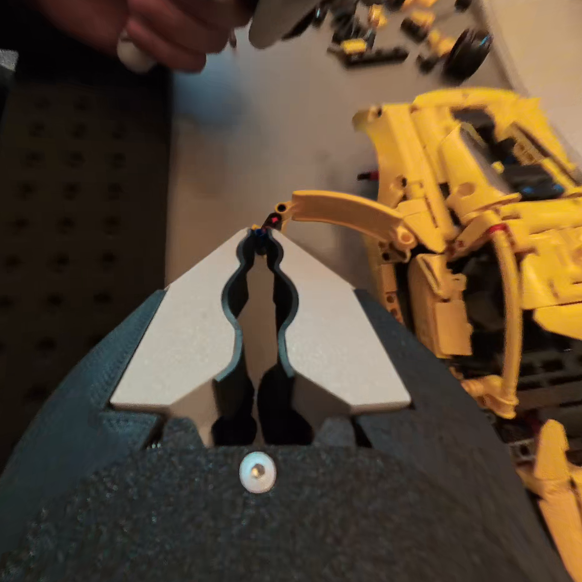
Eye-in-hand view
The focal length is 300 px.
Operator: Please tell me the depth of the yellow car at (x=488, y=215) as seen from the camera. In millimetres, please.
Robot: The depth at the yellow car at (x=488, y=215) is 141mm.
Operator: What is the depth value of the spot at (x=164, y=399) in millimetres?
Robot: The estimated depth of the spot at (x=164, y=399) from the camera is 65mm.
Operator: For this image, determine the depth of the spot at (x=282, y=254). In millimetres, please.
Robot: Measured from the camera, the spot at (x=282, y=254) is 113mm away.
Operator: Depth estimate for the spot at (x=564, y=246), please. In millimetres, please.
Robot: The spot at (x=564, y=246) lies at roughly 143mm from the camera.
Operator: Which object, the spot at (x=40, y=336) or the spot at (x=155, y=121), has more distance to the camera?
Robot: Seen from the camera, of the spot at (x=40, y=336) and the spot at (x=155, y=121) the further one is the spot at (x=155, y=121).
